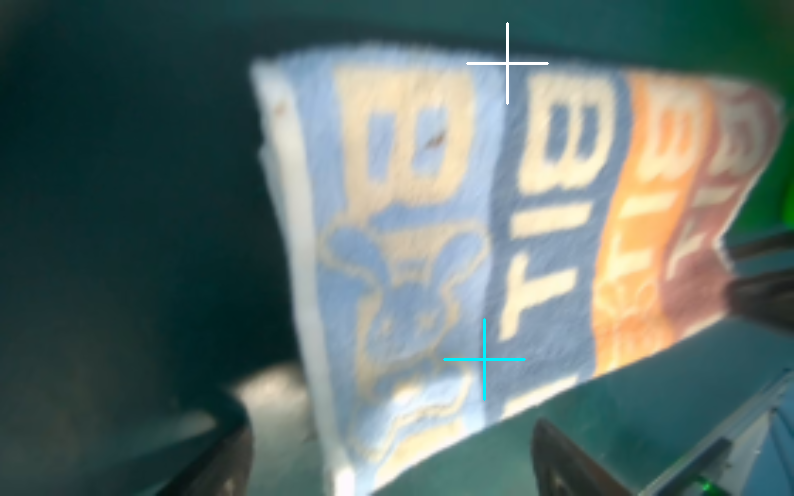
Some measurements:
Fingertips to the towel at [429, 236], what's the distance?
5.9cm

